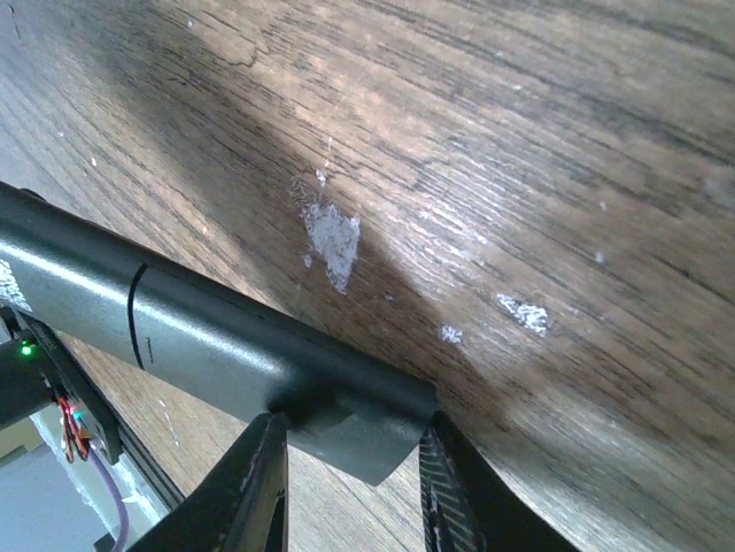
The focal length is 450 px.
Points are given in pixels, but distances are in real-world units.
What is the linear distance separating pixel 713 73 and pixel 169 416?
0.254 metres

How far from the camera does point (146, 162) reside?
14.0 cm

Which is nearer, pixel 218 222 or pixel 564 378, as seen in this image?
pixel 564 378

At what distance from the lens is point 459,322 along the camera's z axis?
0.084 meters

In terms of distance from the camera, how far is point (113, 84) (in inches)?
5.29

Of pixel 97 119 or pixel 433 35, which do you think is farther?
pixel 97 119

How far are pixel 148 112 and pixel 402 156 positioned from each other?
0.289ft

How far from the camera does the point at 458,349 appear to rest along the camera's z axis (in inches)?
3.40

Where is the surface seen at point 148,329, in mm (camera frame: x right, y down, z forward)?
(-44, 11, 90)

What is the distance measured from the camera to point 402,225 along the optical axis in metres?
0.084

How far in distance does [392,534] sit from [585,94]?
0.126 m

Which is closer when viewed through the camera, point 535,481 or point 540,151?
point 540,151

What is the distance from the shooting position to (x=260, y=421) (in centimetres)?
8.4

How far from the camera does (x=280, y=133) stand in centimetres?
9.5

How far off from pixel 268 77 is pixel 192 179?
47mm

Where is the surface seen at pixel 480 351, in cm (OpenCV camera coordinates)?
(2.1, 1.4, 8.3)

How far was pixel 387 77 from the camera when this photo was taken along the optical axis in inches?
2.89

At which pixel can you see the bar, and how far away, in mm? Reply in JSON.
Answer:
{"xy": [208, 328], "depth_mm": 87}
